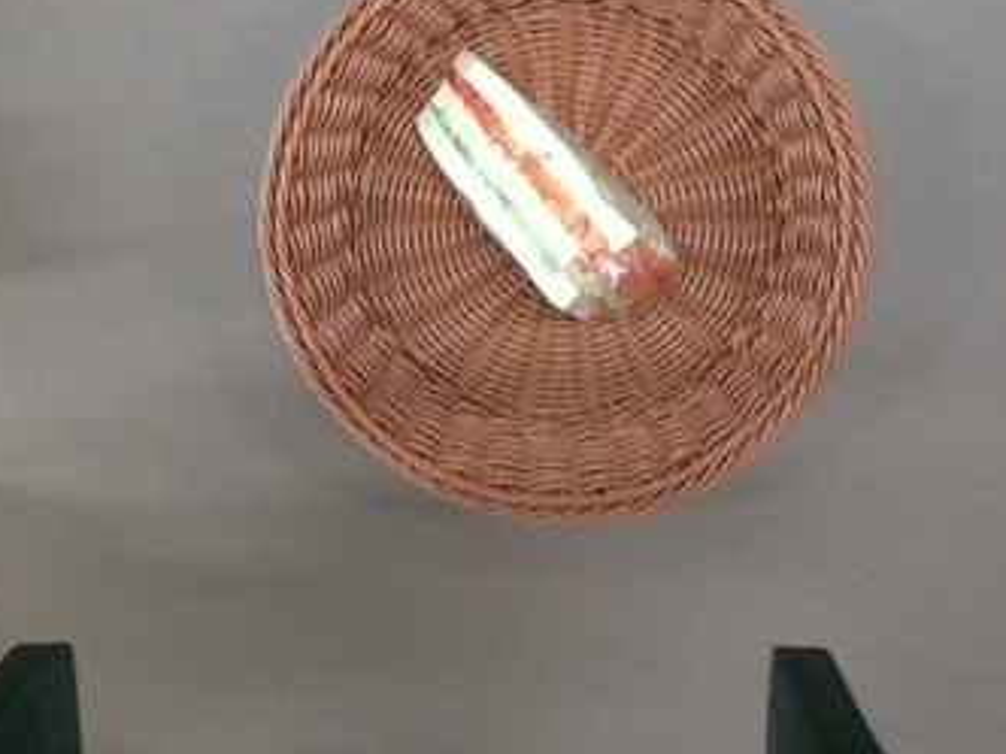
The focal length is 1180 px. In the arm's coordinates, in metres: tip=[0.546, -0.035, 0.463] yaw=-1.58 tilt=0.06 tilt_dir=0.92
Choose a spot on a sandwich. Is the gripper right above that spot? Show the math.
Sandwich: pixel (543, 189)
Where the gripper would land: (531, 275)
Gap right in the image ≈ 0.009 m
Gap up in the image ≈ 0.048 m
Image right, in the arm's axes = (cos(yaw), sin(yaw)) = (cos(-1.58), sin(-1.58)) = (-0.009, -1.000)
Image up, in the arm's axes = (-sin(yaw), cos(yaw)) = (1.000, -0.009)
Move = gap right · image right + gap up · image up = 0.009 · (-0.009, -1.000) + 0.048 · (1.000, -0.009) = (0.048, -0.009) m
Goal = tip + move = (0.546, -0.035) + (0.048, -0.009) = (0.594, -0.044) m
Distance to move = √(0.048² + (-0.009)²) = 0.049 m
Lined up (within 0.02 m)? 0.049 ≥ 0.02, so no
